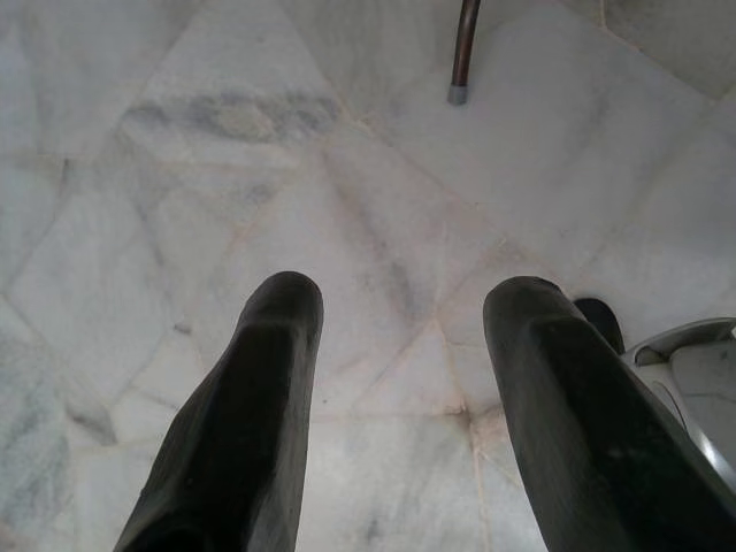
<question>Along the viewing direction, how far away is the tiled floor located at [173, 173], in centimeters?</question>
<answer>roughly 74.0cm</answer>
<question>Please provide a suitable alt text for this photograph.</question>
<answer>Two dark gripper fingers extend over a pale, marble-like floor, with the tip of a thin brown rod near the top.</answer>
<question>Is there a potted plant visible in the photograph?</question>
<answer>No, there is not.</answer>
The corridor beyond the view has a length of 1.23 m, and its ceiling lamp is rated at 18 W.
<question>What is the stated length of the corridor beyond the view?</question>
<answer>1.23 m</answer>
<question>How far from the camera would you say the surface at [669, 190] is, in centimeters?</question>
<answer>roughly 56.7cm</answer>
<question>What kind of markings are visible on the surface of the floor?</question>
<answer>The pale floor bears darker grey veins and patches, with thin joint lines between its irregular pieces.</answer>
